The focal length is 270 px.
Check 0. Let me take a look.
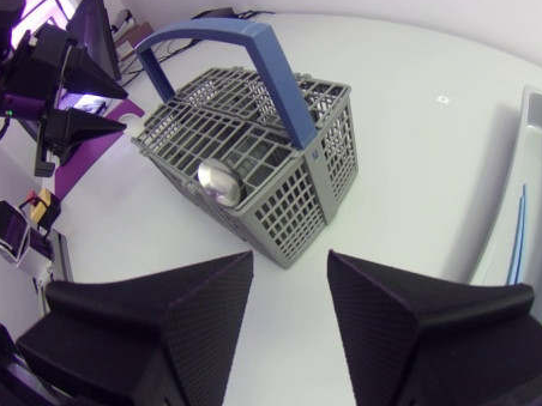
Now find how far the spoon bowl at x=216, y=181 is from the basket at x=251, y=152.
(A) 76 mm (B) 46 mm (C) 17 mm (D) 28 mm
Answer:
B
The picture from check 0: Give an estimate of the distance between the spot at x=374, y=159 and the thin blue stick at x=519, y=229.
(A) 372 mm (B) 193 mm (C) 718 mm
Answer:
B
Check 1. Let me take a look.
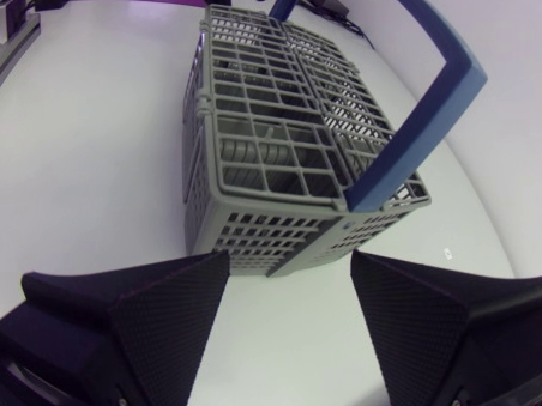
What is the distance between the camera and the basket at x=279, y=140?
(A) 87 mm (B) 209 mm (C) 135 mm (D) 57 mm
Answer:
C
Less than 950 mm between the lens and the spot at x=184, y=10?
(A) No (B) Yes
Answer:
B
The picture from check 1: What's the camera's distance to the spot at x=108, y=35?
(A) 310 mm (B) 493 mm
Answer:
A
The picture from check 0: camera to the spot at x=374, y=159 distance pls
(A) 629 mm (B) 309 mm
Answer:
B
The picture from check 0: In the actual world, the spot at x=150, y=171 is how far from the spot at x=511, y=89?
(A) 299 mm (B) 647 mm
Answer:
B
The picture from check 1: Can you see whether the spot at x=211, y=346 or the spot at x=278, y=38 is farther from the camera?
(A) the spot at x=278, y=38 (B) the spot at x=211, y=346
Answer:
A
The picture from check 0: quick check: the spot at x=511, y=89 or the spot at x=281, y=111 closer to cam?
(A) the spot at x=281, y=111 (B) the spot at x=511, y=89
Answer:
A
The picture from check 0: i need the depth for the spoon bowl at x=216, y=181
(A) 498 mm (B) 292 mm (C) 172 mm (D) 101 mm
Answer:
C
